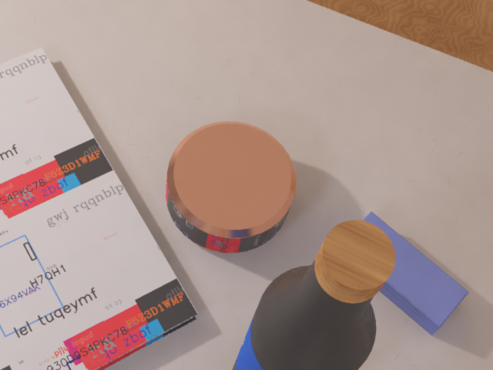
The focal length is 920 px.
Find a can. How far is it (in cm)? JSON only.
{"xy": [229, 186], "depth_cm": 59.2}
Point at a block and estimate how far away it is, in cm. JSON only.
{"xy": [418, 283], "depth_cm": 59.5}
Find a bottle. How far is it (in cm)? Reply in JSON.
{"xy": [322, 306], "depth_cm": 39.1}
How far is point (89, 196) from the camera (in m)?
0.603
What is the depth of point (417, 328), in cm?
60.2
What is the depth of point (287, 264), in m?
0.611
